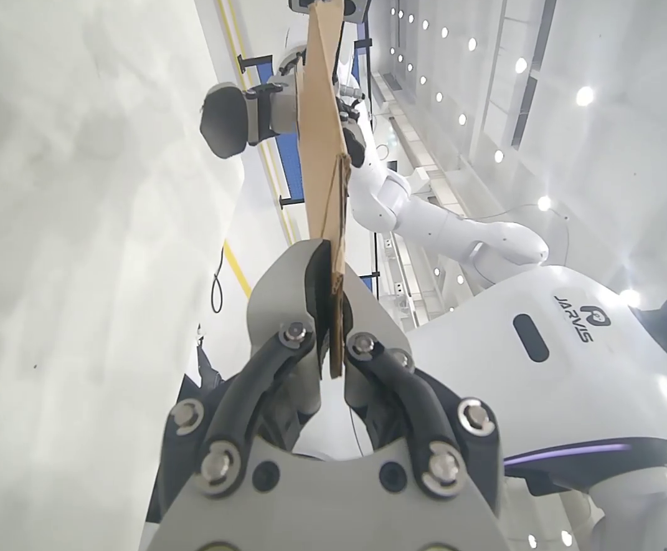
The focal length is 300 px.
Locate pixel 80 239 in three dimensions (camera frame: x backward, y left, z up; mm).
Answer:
(-235, 208, 29)

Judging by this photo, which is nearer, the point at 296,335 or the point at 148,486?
the point at 296,335

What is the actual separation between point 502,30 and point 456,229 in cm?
547.7

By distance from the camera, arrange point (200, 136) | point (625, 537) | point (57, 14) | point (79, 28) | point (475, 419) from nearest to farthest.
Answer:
point (475, 419) → point (57, 14) → point (79, 28) → point (625, 537) → point (200, 136)

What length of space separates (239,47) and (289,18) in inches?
20.05

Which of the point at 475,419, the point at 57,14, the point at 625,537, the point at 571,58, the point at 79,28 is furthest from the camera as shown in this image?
the point at 571,58

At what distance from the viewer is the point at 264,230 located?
2871 mm

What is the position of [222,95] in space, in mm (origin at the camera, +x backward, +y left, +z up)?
(-231, 89, 145)

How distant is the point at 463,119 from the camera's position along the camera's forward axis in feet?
17.739

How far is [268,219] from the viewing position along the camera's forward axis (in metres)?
3.047

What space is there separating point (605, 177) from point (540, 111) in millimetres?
1303

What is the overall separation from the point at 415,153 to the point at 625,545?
677.2cm

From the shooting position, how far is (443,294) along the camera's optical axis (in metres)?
5.667

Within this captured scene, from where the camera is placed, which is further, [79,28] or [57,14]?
[79,28]

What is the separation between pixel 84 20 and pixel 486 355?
1.886ft

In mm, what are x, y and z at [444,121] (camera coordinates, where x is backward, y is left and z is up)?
(-6000, -2302, 3185)

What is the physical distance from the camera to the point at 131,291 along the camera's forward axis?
292 millimetres

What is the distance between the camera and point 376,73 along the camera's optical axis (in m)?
6.159

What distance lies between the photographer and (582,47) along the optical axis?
3148 mm

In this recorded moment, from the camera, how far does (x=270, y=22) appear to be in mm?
2347

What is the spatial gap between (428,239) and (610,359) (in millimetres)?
354

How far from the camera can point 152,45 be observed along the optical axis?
34.7 centimetres

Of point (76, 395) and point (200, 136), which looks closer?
point (76, 395)
